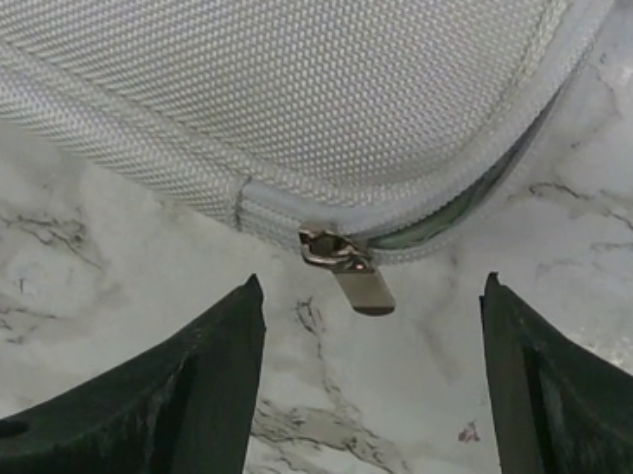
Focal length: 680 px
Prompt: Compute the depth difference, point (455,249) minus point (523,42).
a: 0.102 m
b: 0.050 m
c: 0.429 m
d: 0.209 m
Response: a

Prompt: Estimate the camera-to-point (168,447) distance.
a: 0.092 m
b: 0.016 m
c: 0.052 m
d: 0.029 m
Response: a

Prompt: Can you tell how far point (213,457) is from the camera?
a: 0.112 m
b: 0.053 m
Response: a

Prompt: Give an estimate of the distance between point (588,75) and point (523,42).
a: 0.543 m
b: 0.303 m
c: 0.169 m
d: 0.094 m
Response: d

